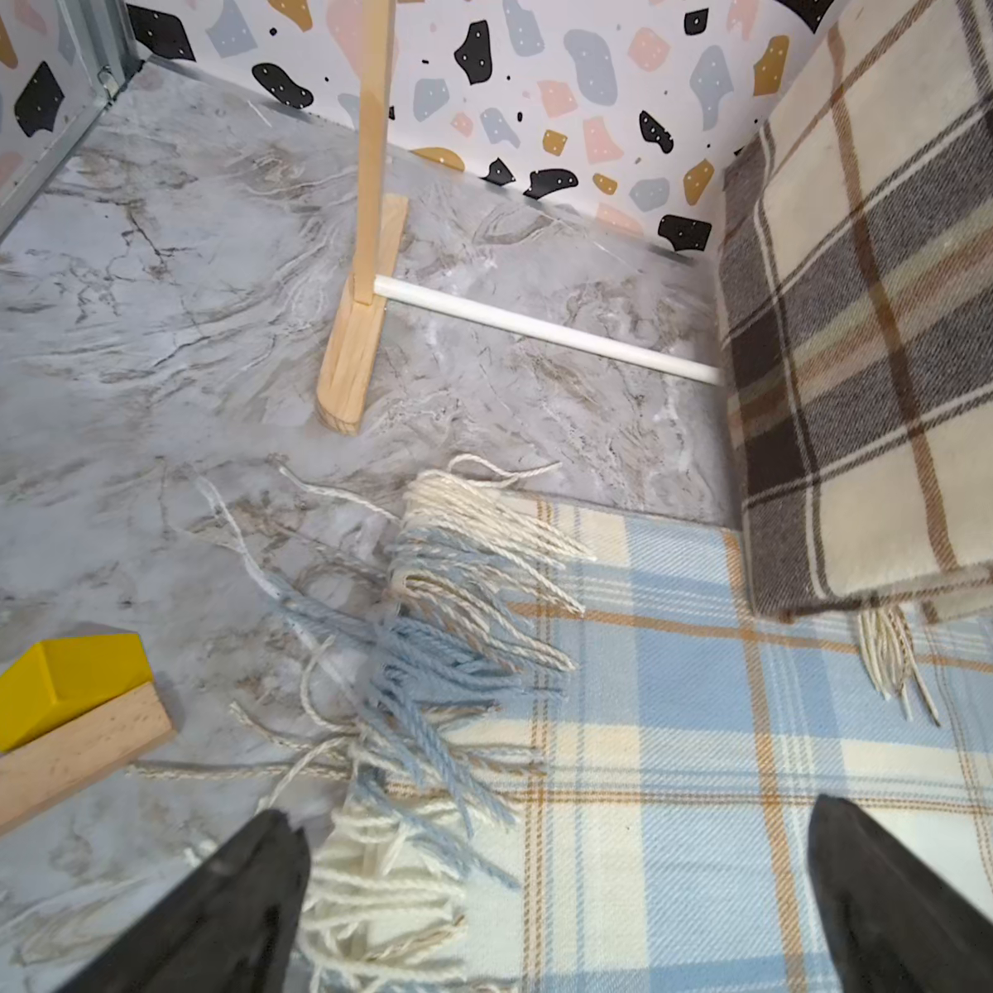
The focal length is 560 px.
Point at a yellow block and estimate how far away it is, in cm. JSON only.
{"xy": [74, 673], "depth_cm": 23.7}
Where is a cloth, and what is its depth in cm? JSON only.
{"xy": [719, 715], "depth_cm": 33.8}
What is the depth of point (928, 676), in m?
0.408
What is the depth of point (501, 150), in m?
0.514
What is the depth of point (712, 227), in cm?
57.4
